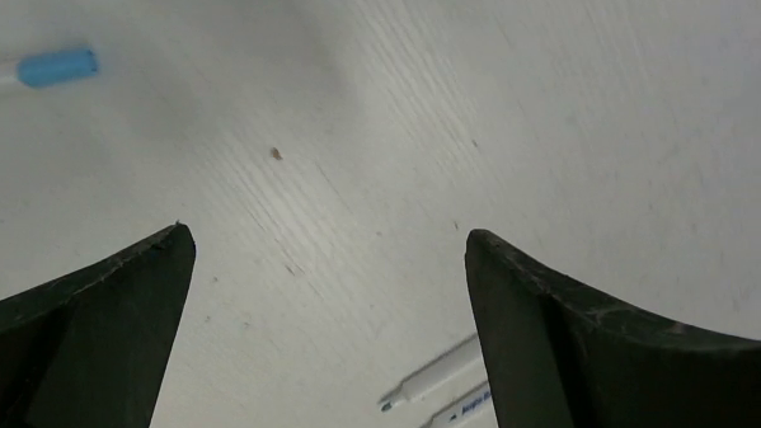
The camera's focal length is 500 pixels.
Straight-line distance, gripper fingertips to the blue-ended pen seen at (51, 69)?
Answer: About 153 millimetres.
From the wrist camera, does the white pen seen at (449, 365) show up left or right of the gripper?
Answer: Right.
Going 17 millimetres along the direction the fingers point: short of the white pen seen at (449, 365) still? Answer yes or no.
Answer: Yes.
